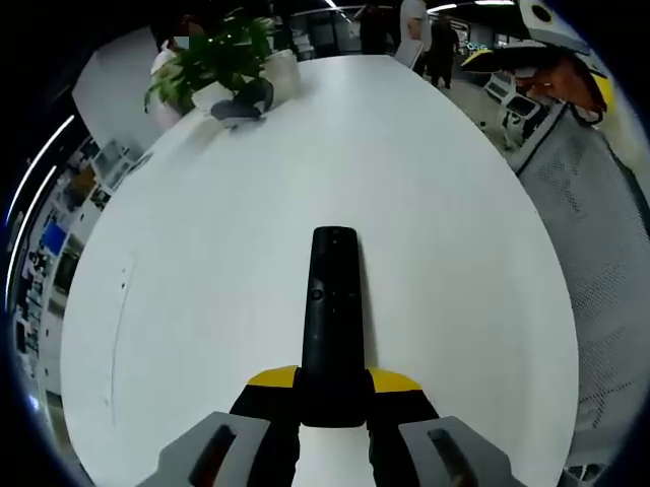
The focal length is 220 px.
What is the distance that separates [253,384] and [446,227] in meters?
0.197

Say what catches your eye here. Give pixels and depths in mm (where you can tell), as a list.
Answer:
- black remote control (332, 316): 123 mm
- potted plant (218, 56)
- round button (317, 294): 131 mm
- white bench (203, 265): 203 mm

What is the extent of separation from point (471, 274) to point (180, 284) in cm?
29.7

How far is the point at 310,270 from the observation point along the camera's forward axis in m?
0.144

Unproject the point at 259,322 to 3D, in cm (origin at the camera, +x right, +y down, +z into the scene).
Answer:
(-6.4, 5.3, 16.7)

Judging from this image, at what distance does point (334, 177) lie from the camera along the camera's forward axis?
237 millimetres

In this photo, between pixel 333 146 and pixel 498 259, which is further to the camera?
pixel 333 146

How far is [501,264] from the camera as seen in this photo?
0.518 feet

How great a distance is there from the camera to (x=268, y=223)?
8.50 inches

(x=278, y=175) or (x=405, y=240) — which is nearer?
(x=405, y=240)

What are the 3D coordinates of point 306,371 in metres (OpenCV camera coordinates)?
(-0.016, 0.061, 0.103)

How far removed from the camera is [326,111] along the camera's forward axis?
0.342m

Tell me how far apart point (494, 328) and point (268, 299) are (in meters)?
0.193

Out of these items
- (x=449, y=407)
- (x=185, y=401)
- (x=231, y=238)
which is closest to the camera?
(x=449, y=407)

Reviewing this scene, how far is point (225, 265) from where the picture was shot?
0.199 metres

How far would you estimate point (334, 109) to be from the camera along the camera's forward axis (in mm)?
343

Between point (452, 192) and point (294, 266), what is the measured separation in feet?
0.609

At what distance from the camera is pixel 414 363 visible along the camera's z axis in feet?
0.443
